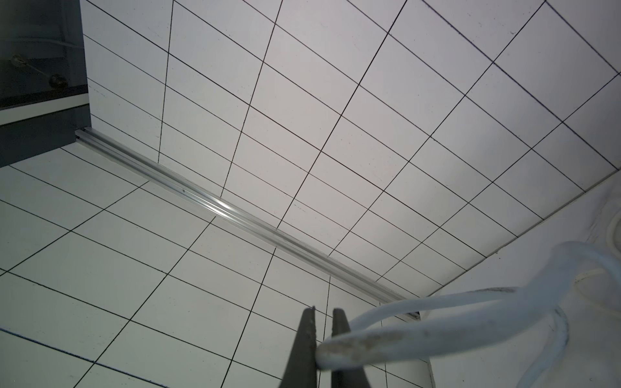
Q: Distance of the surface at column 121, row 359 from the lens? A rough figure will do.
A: Roughly 0.29 m from the viewpoint.
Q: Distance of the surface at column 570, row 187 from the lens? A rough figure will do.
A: Roughly 0.40 m from the viewpoint.
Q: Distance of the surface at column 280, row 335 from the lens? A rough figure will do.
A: Roughly 0.42 m from the viewpoint.
